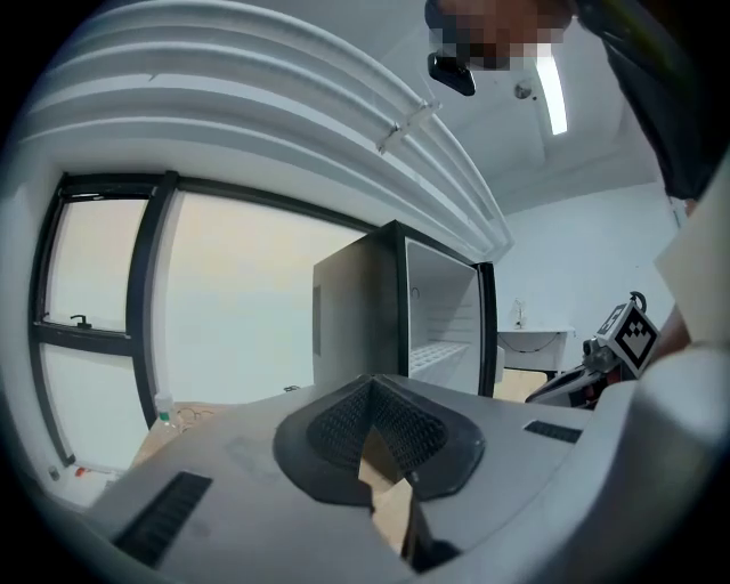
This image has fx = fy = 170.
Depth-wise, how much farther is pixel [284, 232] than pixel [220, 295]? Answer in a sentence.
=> Subtracting the depth of pixel [220, 295] from that of pixel [284, 232] gives 9.6 inches.
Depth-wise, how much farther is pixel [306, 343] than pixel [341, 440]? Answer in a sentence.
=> Subtracting the depth of pixel [341, 440] from that of pixel [306, 343] gives 35.1 inches.
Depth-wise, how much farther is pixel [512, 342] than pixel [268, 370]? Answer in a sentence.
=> Subtracting the depth of pixel [268, 370] from that of pixel [512, 342] gives 41.7 inches.
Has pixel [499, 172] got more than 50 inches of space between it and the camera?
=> yes
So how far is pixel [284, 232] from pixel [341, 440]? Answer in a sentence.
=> A string stretched from pixel [284, 232] to pixel [341, 440] would measure 43.5 inches.
